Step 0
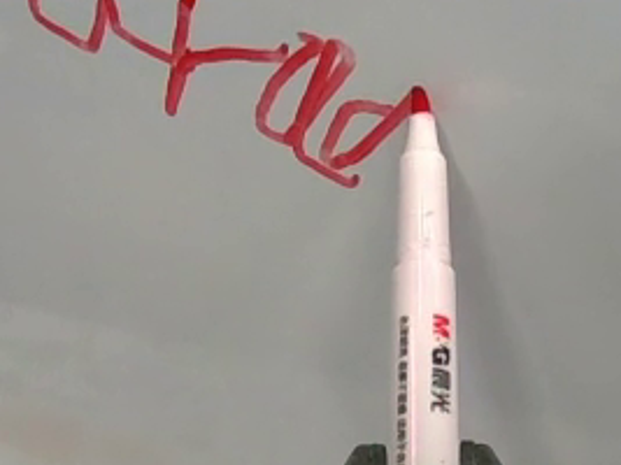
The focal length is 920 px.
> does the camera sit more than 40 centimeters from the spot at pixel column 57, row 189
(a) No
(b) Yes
(a) No
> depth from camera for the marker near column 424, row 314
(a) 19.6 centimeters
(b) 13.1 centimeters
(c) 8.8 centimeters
(b) 13.1 centimeters
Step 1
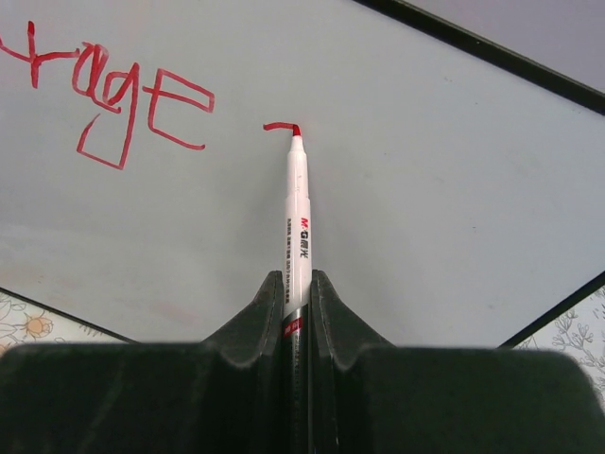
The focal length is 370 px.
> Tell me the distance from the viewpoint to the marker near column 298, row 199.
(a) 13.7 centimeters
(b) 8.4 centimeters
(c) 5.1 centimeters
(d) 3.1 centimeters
(a) 13.7 centimeters
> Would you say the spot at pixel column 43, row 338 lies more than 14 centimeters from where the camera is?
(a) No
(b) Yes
(b) Yes
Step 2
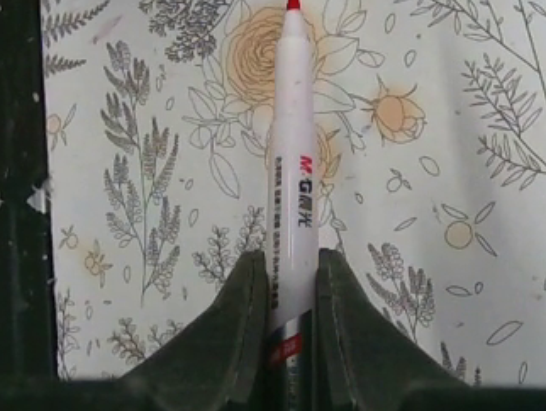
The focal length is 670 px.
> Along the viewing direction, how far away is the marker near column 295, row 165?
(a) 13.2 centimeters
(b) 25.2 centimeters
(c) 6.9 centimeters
(a) 13.2 centimeters
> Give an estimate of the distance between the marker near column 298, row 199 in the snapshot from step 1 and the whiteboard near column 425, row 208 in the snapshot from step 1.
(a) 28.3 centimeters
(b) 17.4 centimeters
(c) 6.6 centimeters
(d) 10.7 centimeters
(c) 6.6 centimeters
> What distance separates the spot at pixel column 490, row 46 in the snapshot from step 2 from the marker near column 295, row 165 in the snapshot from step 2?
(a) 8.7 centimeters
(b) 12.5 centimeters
(b) 12.5 centimeters
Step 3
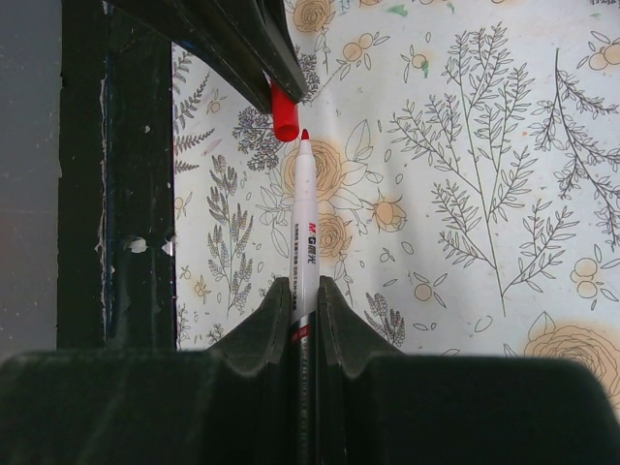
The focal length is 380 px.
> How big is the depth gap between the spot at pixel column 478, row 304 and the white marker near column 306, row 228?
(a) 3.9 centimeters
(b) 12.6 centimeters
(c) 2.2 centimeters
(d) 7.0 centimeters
(d) 7.0 centimeters
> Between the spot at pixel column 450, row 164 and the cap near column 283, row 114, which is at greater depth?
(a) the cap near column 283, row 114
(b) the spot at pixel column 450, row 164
(b) the spot at pixel column 450, row 164
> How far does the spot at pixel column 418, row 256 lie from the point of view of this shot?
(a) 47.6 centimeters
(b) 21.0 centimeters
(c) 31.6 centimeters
(b) 21.0 centimeters
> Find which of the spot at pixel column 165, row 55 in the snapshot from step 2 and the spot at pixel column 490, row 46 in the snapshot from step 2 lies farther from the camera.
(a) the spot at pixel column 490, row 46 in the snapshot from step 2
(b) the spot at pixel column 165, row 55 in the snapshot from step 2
(b) the spot at pixel column 165, row 55 in the snapshot from step 2
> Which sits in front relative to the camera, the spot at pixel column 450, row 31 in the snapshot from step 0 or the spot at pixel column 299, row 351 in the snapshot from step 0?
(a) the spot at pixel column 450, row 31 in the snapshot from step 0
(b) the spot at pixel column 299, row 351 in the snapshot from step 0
(a) the spot at pixel column 450, row 31 in the snapshot from step 0
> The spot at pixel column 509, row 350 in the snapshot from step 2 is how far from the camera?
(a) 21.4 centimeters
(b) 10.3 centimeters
(a) 21.4 centimeters
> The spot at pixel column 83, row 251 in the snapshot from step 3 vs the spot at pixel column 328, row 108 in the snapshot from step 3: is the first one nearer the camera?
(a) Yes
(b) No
(b) No
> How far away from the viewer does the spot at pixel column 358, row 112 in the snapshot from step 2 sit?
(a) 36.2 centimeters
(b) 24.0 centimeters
(b) 24.0 centimeters
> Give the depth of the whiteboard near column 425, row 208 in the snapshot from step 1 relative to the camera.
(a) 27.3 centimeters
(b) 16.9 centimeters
(b) 16.9 centimeters
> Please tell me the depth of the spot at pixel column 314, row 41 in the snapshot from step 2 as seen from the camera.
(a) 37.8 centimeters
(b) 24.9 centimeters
(b) 24.9 centimeters
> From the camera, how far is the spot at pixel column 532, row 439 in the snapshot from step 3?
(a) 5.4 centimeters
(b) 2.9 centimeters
(b) 2.9 centimeters
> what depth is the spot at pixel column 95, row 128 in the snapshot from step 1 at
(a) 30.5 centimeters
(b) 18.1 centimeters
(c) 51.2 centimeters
(b) 18.1 centimeters
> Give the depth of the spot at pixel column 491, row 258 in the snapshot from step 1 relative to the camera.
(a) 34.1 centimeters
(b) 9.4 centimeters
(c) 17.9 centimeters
(c) 17.9 centimeters
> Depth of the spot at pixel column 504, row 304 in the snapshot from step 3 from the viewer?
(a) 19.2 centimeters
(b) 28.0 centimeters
(a) 19.2 centimeters
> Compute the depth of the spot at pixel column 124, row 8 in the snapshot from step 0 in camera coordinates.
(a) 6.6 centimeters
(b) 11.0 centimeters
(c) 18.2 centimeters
(c) 18.2 centimeters
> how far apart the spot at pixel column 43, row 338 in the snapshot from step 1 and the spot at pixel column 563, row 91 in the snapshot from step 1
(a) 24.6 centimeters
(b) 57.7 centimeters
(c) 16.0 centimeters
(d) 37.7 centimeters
(d) 37.7 centimeters
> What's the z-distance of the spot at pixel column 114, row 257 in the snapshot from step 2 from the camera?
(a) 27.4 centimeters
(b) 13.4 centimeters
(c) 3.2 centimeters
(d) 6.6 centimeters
(a) 27.4 centimeters
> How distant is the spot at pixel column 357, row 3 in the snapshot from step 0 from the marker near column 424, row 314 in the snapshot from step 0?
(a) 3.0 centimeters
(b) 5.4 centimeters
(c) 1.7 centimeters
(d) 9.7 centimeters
(b) 5.4 centimeters
